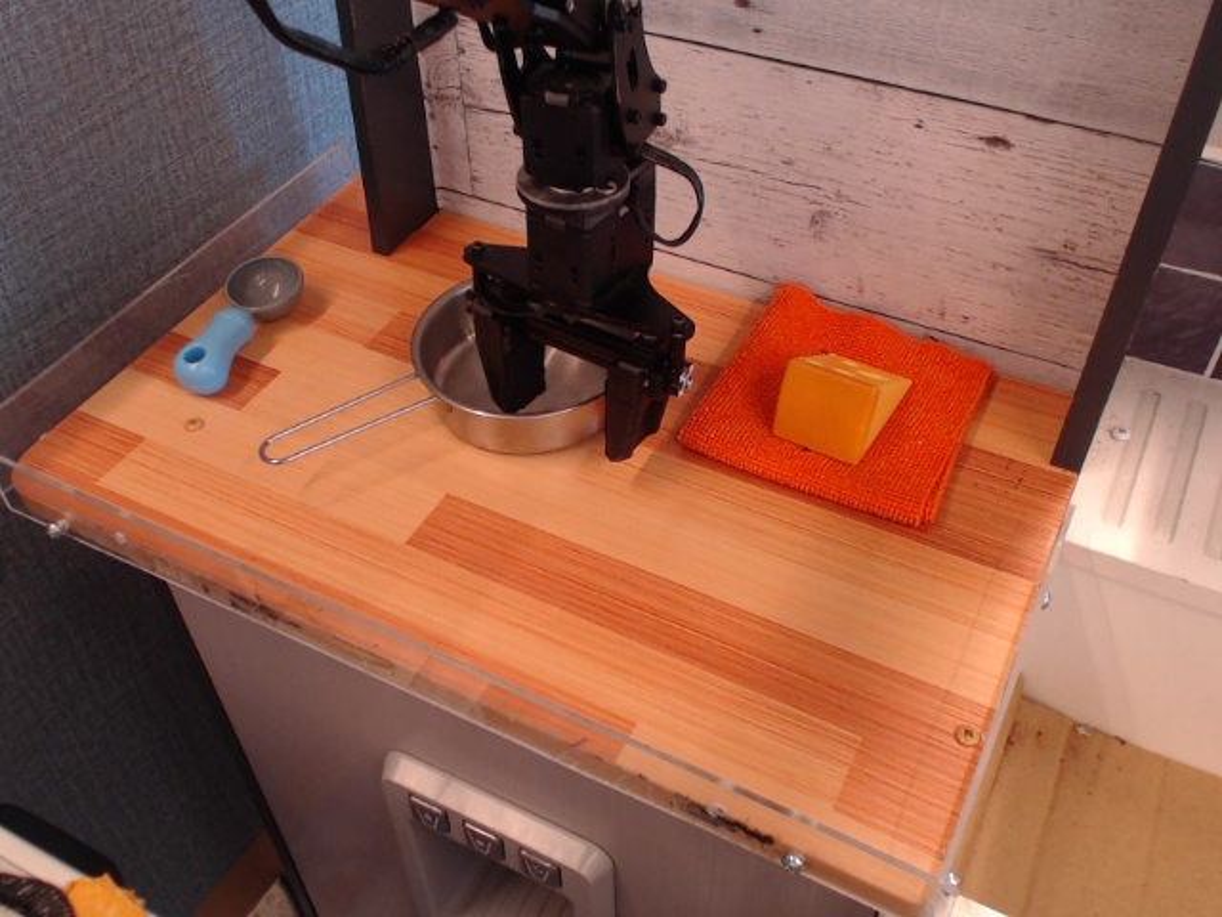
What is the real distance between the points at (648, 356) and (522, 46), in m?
0.12
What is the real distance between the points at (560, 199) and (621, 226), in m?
0.04
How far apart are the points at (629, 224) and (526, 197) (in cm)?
4.5
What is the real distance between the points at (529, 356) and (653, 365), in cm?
7.0
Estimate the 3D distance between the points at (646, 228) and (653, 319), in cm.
4.1
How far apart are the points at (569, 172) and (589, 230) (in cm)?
2.1
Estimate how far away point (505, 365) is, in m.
0.46
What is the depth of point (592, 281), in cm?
41.7
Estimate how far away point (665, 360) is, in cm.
43.0
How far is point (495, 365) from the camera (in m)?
0.47
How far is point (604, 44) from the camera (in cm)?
36.1
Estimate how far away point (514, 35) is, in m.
0.38
